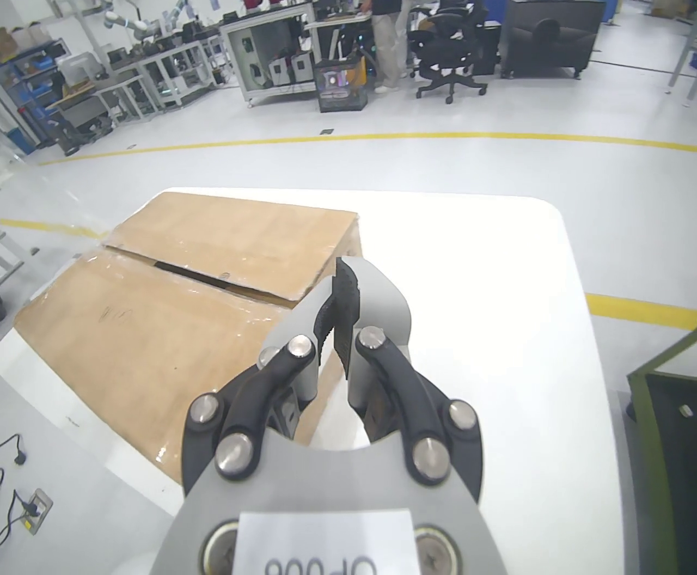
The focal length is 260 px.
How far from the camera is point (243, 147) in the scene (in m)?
2.46

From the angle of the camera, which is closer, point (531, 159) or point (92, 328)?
point (92, 328)

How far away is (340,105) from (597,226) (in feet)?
7.77

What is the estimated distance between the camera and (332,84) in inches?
96.88

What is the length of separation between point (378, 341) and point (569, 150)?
2.21 metres

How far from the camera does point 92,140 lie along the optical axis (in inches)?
154.52

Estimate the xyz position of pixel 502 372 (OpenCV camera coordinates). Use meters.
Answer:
(0.189, 0.105, 0.282)

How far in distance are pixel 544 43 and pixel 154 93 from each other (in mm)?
5088

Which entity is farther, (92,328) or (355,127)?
(355,127)

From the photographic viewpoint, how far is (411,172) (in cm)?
166.9

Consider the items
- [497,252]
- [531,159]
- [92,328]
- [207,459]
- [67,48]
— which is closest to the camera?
[207,459]

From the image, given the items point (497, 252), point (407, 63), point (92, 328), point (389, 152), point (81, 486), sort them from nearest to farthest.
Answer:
point (92, 328) → point (497, 252) → point (81, 486) → point (389, 152) → point (407, 63)

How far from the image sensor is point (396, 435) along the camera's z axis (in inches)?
2.46

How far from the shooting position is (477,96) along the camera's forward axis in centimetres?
221.6

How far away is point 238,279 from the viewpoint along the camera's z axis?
0.23m

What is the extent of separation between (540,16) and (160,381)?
3.52 metres

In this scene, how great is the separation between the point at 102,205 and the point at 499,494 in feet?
10.38

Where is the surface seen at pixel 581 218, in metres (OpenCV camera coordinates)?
(1.199, -0.290, 1.171)

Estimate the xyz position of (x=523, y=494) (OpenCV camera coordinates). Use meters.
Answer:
(0.171, 0.193, 0.214)

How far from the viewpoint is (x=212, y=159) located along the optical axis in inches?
95.96

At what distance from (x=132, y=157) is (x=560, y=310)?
4011 millimetres

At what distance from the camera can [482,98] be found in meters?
2.19

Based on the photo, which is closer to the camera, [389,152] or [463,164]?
[463,164]
